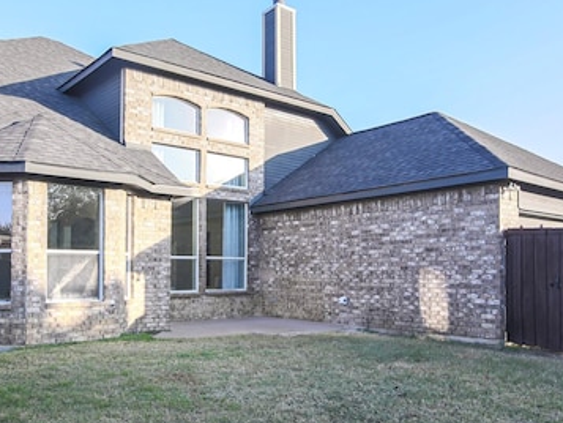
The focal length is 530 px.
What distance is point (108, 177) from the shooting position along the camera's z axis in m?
9.35

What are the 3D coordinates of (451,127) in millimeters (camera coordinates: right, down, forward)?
(3974, -1990, 12698)

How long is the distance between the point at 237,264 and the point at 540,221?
23.8ft

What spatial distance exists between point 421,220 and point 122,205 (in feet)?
19.2

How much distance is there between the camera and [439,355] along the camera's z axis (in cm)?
796

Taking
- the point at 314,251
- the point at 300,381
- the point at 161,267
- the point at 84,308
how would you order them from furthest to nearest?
1. the point at 314,251
2. the point at 161,267
3. the point at 84,308
4. the point at 300,381

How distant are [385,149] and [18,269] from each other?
29.7 feet

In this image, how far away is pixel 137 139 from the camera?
40.4 ft

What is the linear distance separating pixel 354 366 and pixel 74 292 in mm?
5101

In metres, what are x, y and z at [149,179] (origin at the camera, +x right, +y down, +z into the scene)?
(-2.66, -0.65, 10.49)

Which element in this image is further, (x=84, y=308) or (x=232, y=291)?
(x=232, y=291)

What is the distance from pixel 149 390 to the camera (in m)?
5.67

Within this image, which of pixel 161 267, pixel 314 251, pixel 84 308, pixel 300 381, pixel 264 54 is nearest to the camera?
pixel 300 381

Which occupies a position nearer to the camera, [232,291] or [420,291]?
[420,291]

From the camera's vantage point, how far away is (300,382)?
20.1ft

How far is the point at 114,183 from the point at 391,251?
578 centimetres

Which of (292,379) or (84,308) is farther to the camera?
(84,308)

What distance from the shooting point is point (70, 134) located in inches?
396

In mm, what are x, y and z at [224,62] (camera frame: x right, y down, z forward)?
(-1791, -4667, 16477)

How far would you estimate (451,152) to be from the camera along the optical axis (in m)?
11.2

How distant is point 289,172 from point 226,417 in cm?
1132

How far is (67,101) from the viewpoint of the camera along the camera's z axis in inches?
516

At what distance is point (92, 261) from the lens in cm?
945
